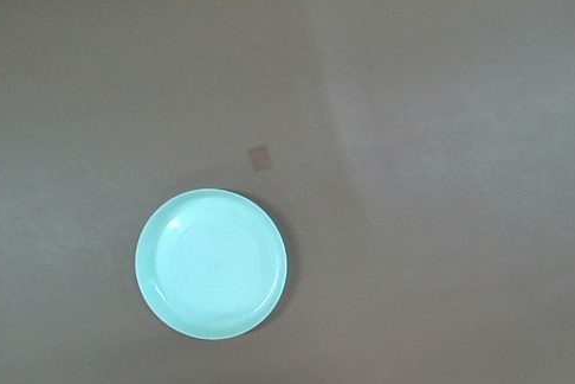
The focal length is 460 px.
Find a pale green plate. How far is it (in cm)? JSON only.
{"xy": [211, 251], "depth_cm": 57.2}
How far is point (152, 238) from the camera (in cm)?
56.5
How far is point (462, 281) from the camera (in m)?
0.58
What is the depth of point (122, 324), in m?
0.58
